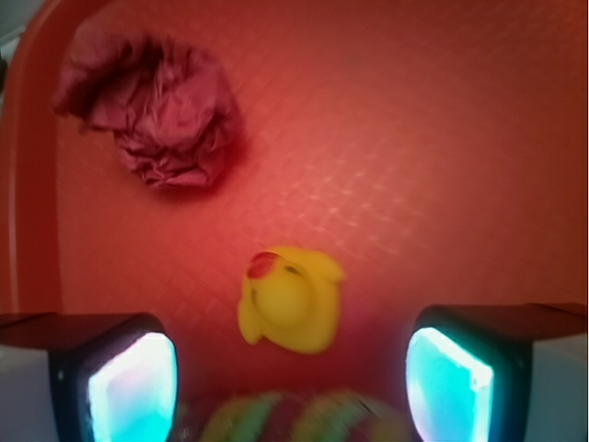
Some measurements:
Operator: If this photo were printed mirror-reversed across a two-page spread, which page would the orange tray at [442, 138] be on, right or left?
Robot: left
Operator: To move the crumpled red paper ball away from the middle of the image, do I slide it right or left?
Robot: left
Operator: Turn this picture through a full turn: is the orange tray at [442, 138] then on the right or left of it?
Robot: right
